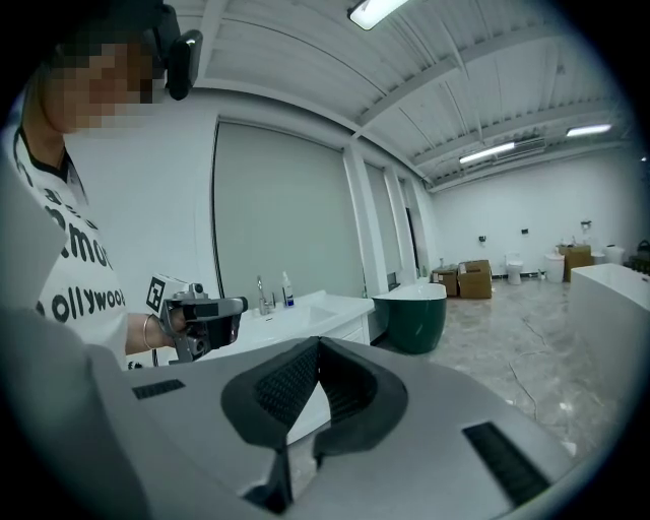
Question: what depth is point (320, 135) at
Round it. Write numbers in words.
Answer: One hundred fifty-two centimetres.

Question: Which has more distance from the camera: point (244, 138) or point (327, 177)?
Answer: Point (327, 177).

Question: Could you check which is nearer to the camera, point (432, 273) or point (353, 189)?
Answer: Point (353, 189).

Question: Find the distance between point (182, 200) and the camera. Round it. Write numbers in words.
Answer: Seventy-three centimetres.

